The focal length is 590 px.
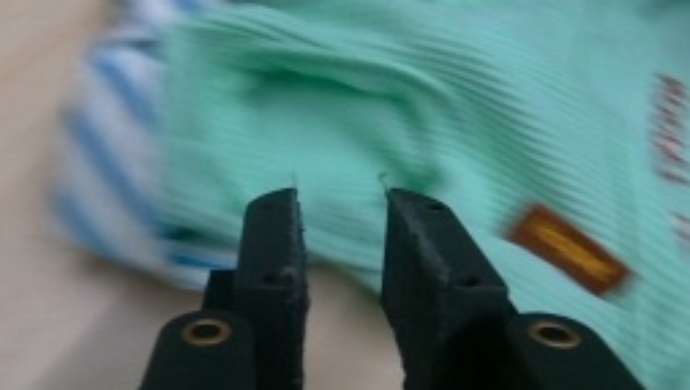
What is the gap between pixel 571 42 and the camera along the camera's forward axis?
0.202m

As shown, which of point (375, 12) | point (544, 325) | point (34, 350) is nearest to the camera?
point (544, 325)

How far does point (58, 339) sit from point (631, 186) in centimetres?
16.1

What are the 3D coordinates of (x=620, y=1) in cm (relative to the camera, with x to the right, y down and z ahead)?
(9.6, -6.8, 21.8)

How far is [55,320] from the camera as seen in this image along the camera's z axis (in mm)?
133

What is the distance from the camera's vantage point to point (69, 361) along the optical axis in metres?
0.130

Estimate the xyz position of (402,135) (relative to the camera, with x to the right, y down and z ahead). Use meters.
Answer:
(0.016, -0.017, 0.172)

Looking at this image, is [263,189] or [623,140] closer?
[263,189]

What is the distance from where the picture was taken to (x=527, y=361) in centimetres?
6.9

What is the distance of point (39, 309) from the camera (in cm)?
13.3

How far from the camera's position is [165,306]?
135 mm

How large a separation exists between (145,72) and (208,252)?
0.059 m

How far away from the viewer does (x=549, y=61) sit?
0.190 metres

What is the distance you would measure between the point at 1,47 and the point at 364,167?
0.110 meters

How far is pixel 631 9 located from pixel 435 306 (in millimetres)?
182

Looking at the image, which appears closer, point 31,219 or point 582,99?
point 31,219

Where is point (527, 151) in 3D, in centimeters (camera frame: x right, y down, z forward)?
(5.1, -1.2, 17.4)

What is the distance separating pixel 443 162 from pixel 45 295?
110 mm

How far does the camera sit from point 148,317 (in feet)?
0.450

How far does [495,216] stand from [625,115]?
61 millimetres

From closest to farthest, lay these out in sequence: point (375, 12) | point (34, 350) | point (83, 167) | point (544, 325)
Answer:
point (544, 325), point (34, 350), point (83, 167), point (375, 12)

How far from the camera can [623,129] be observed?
0.190 meters
